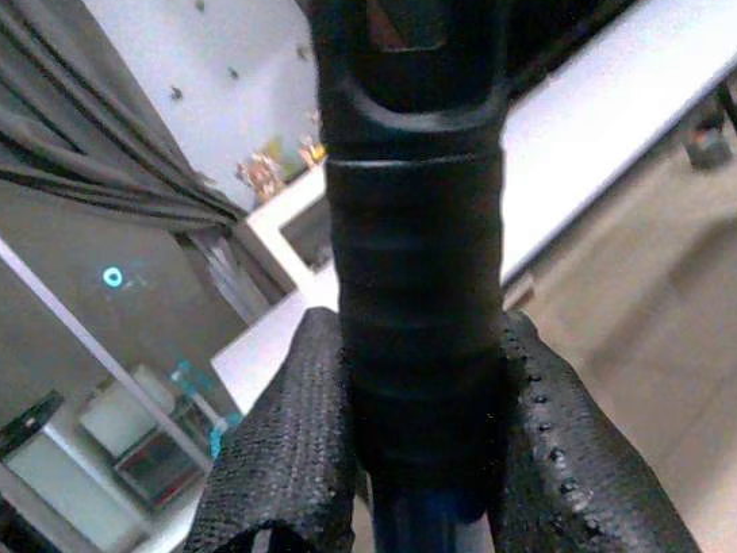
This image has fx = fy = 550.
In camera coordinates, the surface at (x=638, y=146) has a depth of 69.6 cm.
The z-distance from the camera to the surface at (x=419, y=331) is 6.6 cm.
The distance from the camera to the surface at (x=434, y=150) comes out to 6.0 cm.
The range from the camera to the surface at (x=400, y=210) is 6.2 cm.
